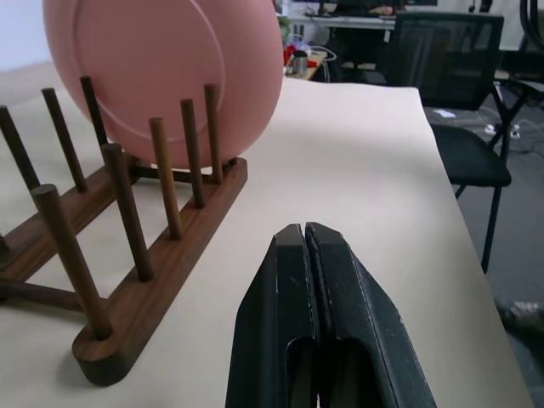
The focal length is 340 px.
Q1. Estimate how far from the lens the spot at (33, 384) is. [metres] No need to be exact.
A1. roughly 0.15 m

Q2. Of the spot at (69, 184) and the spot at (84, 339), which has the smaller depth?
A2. the spot at (84, 339)

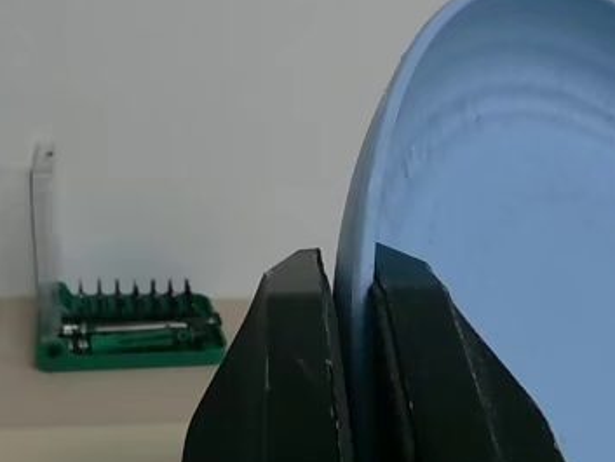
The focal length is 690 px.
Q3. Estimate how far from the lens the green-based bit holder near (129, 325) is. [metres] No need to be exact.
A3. roughly 0.59 m

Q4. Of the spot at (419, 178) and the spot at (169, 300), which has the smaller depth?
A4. the spot at (419, 178)

